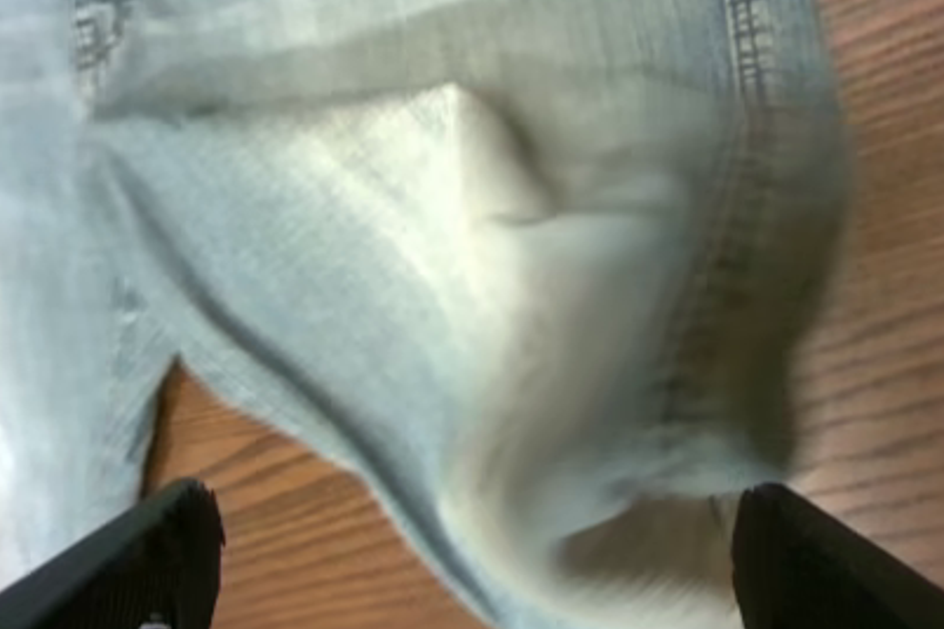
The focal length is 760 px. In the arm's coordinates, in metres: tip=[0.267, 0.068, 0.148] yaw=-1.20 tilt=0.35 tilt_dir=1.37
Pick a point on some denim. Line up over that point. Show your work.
Denim: at (327, 109)
Spot straight below the gripper: (624, 237)
Offset right in the image ≈ -0.104 m
Offset up in the image ≈ 0.038 m
Image right, in the arm's axes = (cos(yaw), sin(yaw)) = (cos(-1.20), sin(-1.20)) = (0.362, -0.932)
Image up, in the arm's axes = (-sin(yaw), cos(yaw)) = (0.932, 0.362)
Move = offset right × image right + offset up × image up = -0.104 × (0.362, -0.932) + 0.038 × (0.932, 0.362) = (-0.002, 0.111) m
Target = tip + move = (0.267, 0.068) + (-0.002, 0.111) = (0.265, 0.179) m
Length of the move = √((-0.002)² + 0.111²) = 0.111 m
Lined up before the move (within 0.02 m)? 0.111 ≥ 0.02, so no
